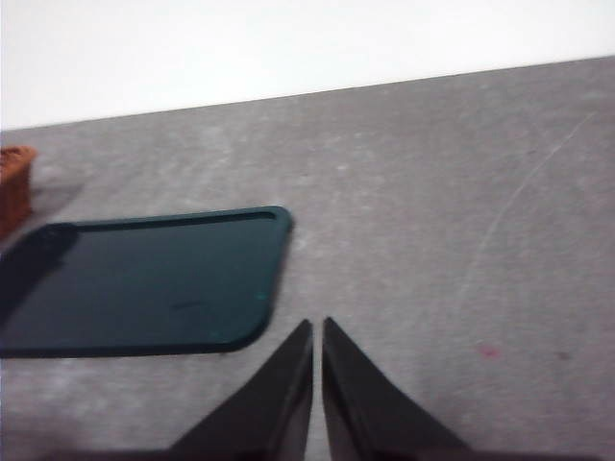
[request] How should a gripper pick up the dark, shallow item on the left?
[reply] Grip it by its raised rim and keep it level while lifting.
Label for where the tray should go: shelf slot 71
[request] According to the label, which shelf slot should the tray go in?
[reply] Shelf slot 71
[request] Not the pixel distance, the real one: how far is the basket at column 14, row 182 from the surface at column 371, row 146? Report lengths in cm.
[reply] 37.8
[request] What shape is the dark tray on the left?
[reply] A rectangle with rounded corners
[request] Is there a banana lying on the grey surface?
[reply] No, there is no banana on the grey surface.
